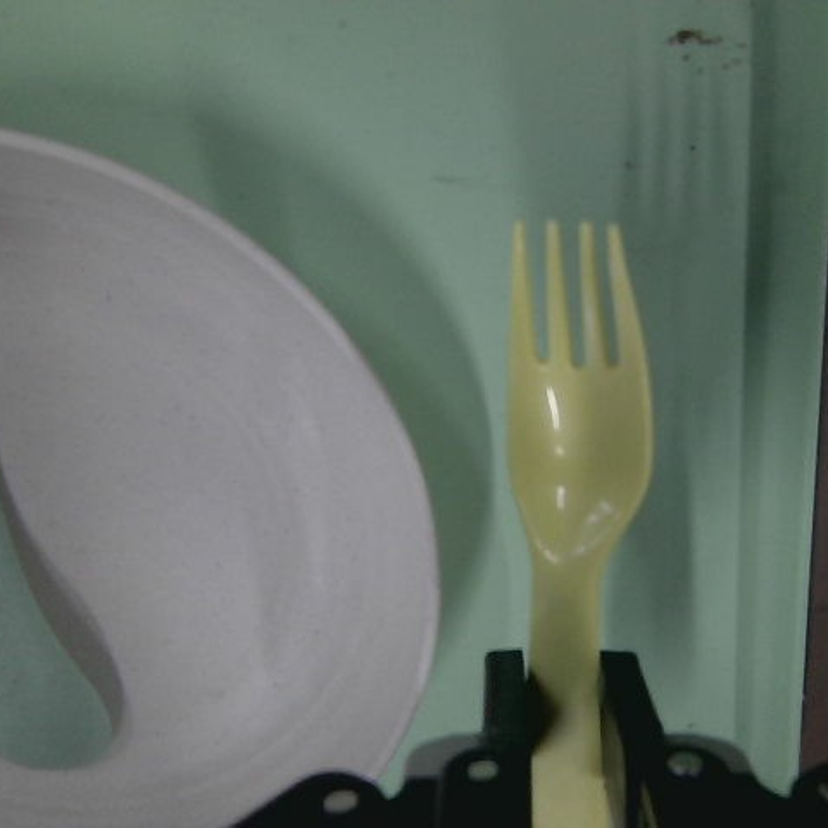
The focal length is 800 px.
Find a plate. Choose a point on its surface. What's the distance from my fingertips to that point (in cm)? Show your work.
Where the fingertips would meet: at (561, 705), depth: about 16.0 cm
Plate: at (209, 461), depth: about 19.6 cm
Forward = object depth - fingertip depth = 19.6 - 16.0 = 3.6 cm
Right of the fingertips: about -8.3 cm
Down from the fingertips: about -4.7 cm
Straight-line distance = sqrt(forward^2 + right^2 + down^2) = sqrt(3.6^2 + (-8.3)^2 + (-4.7)^2) = 10.2 cm
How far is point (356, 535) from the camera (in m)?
0.203
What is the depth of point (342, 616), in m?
0.211
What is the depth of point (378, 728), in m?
0.213
